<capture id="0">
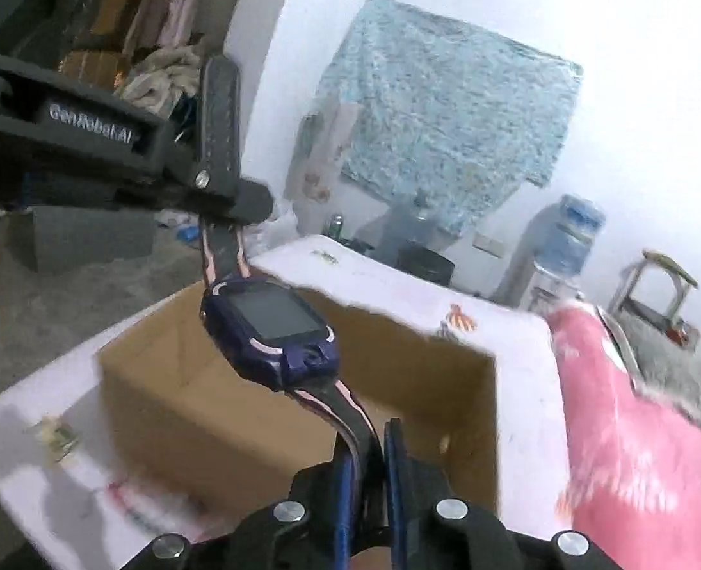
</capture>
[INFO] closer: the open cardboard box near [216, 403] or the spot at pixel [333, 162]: open cardboard box near [216, 403]
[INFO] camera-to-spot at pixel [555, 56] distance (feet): 5.2
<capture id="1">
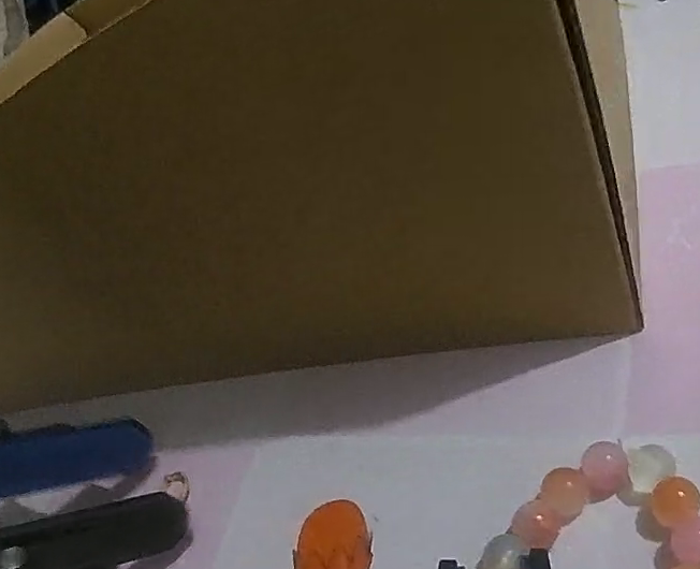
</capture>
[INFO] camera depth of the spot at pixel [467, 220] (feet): 0.4
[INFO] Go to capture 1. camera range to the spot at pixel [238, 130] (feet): 0.4
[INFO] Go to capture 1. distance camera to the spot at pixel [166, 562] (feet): 0.5
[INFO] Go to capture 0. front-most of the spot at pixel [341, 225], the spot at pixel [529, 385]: spot at pixel [529, 385]
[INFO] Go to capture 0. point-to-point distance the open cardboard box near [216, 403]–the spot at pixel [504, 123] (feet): 6.4
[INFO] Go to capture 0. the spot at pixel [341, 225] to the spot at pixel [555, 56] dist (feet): 5.0
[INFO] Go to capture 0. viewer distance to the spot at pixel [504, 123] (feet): 5.9
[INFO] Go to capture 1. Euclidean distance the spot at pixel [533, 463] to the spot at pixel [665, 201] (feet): 0.3
